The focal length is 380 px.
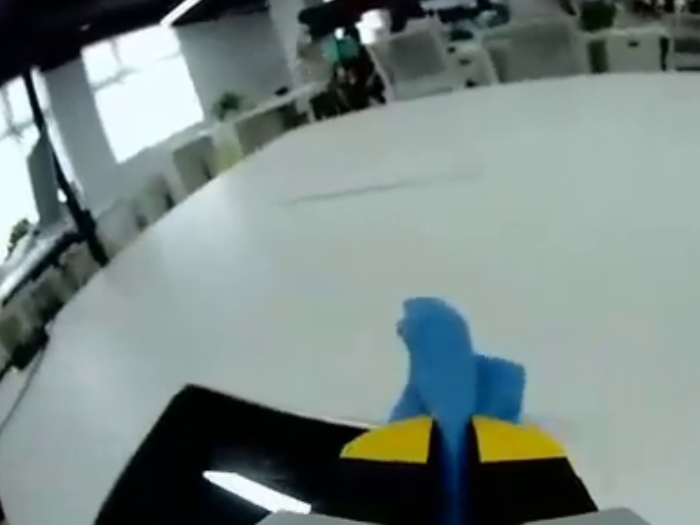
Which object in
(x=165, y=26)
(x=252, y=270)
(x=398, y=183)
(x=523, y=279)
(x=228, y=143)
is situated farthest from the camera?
(x=165, y=26)

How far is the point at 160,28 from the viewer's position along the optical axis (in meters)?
4.33

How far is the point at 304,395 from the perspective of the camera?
226mm

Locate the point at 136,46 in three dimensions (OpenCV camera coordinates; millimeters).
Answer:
(-3172, -2870, 4128)

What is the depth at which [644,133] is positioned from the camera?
14.15 inches

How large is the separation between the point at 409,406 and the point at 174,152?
4.65m

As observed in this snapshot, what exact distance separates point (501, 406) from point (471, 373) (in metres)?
0.01

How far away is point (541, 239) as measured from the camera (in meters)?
0.27

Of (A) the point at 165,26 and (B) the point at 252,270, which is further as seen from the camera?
(A) the point at 165,26

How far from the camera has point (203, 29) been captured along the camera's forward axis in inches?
190.69

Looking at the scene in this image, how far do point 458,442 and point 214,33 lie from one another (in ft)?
21.19

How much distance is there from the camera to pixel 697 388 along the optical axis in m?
0.12

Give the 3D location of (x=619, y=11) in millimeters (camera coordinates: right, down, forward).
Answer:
(2096, -2111, 2062)

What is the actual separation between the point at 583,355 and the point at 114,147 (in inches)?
206.66

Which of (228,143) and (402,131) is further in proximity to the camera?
(228,143)

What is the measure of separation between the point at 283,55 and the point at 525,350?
692.6 cm

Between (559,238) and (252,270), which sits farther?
(252,270)

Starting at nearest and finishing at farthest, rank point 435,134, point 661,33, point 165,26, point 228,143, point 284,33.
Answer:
point 435,134
point 661,33
point 228,143
point 165,26
point 284,33

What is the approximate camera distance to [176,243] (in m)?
0.60

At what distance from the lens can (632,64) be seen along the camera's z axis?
1.79 meters

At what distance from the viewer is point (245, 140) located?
3.75 metres

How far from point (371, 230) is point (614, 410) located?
28.1 cm

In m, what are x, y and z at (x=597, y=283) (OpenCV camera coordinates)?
(0.155, 0.015, 0.206)
